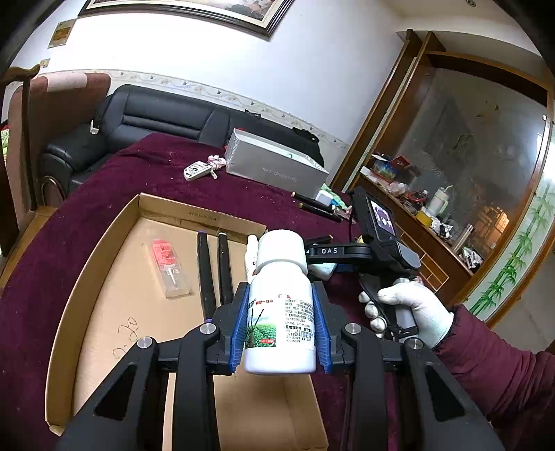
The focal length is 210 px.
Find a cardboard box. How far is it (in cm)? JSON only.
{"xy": [116, 304], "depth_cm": 15.0}
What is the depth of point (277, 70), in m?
1.32
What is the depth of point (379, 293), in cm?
22.3
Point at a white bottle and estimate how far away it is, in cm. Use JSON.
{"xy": [280, 318], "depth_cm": 8.9}
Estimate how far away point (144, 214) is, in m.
0.26
